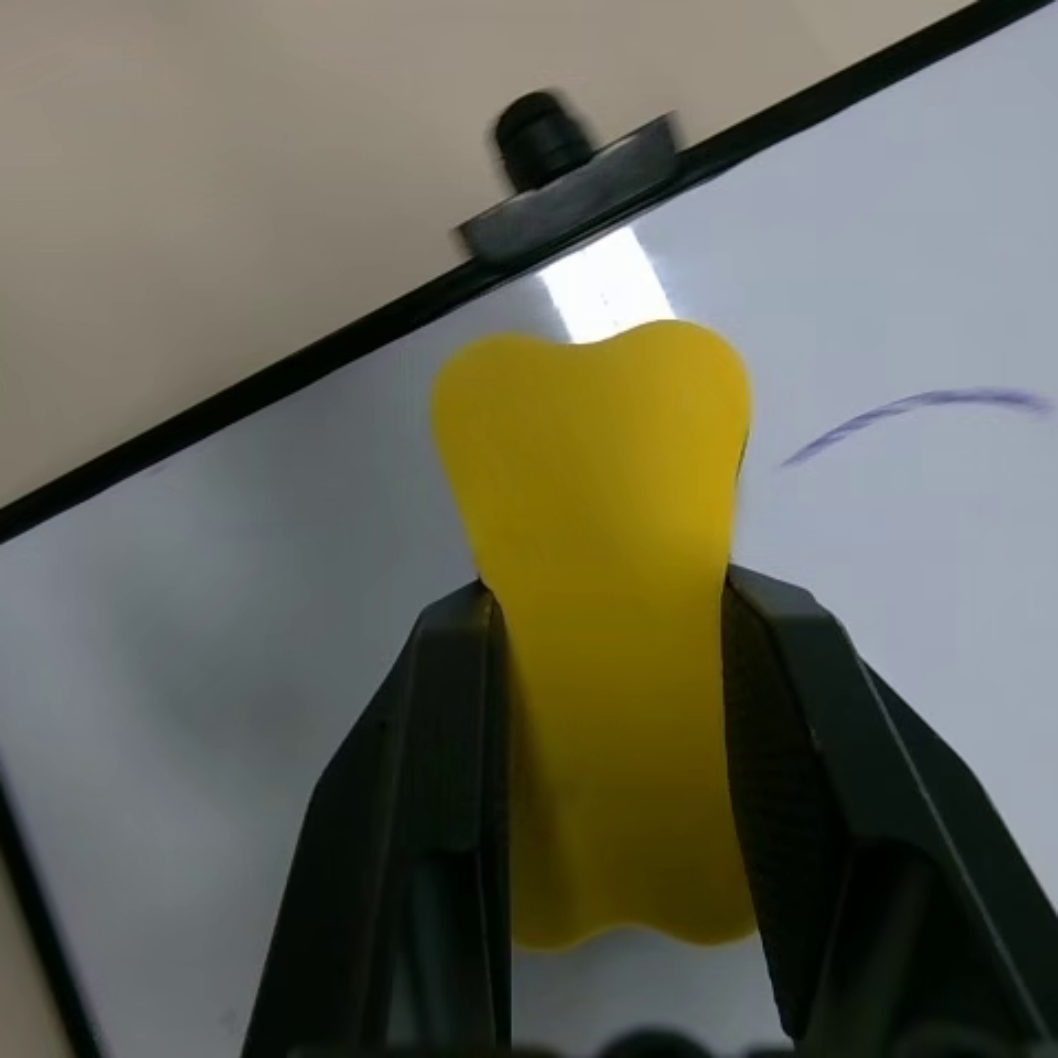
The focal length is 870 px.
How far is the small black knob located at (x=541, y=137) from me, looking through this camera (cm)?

~10.6 cm

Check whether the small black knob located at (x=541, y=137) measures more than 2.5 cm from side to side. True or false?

false

